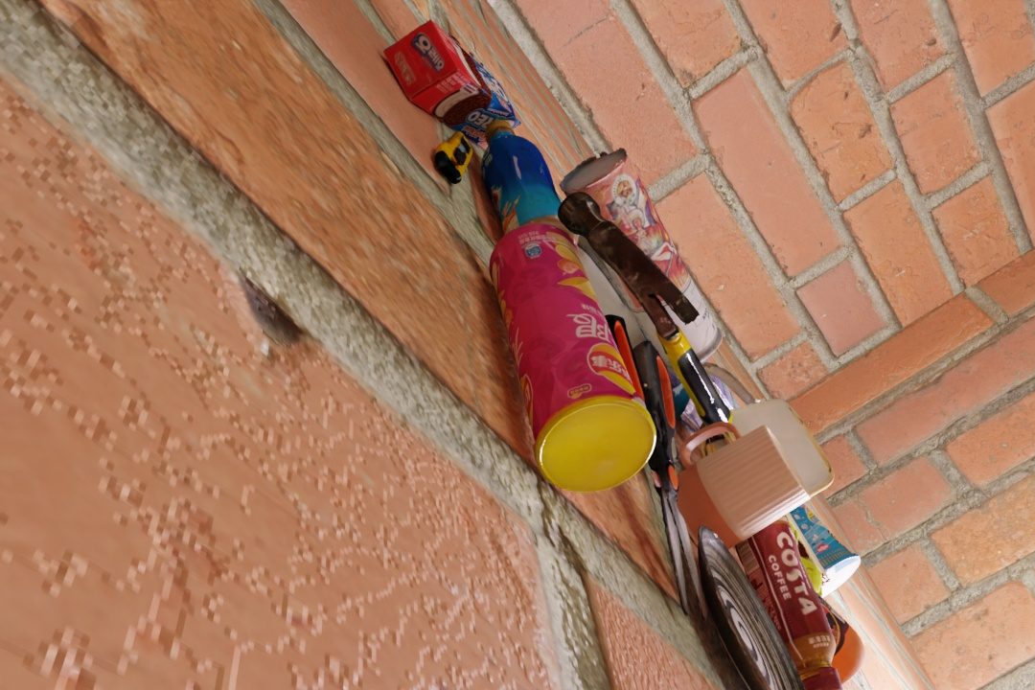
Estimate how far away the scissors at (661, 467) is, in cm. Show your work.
Opposite edges: (621, 317), (701, 619)
True size across the view ≈ 22.6 cm
Size in the image = √((701 - 621)² + (619 - 317)²) = 312 px
Focal length ≈ 880 px
Depth = focal length × true size / size in the image = 880 × 22.6 / 312 = 63.7 cm
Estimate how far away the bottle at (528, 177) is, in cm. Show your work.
Opposite edges: (495, 121), (535, 222)
True size across the view ≈ 10.4 cm
Size in the image = √((535 - 495)² + (222 - 121)²) = 109 px
Depth = focal length × true size / size in the image = 880 × 10.4 / 109 = 84.0 cm
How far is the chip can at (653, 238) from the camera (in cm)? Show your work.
Opposite edges: (592, 156), (704, 360)
True size across the view ≈ 22.2 cm
Size in the image = √((704 - 592)² + (360 - 156)²) = 233 px
Depth = focal length × true size / size in the image = 880 × 22.2 / 233 = 83.8 cm
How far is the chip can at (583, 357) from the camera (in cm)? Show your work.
Opposite edges: (507, 232), (619, 486)
True size across the view ≈ 18.4 cm
Size in the image = √((619 - 507)² + (486 - 232)²) = 278 px
Depth = focal length × true size / size in the image = 880 × 18.4 / 278 = 58.2 cm
